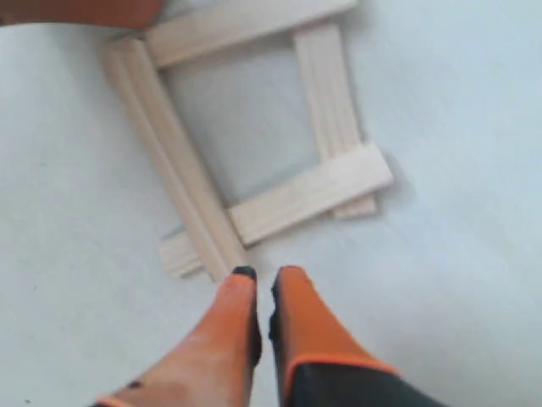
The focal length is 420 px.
Can you tell how far the spot at column 120, row 323 is from the camera, in centimetres?
Answer: The spot at column 120, row 323 sits about 21.1 centimeters away.
Which is closer to where the photo was taken from, the spot at column 43, row 281 or the spot at column 259, row 75?
Answer: That would be the spot at column 259, row 75.
is the camera less than 36 centimeters away from the spot at column 446, row 56
Answer: Yes.
How much distance separates the camera from the spot at column 300, row 220, in centimetres?
Answer: 18.4 centimeters, roughly.
Q: distance between the spot at column 300, row 220 and the spot at column 446, row 56, in centimetres?
Answer: That's roughly 8.8 centimeters.
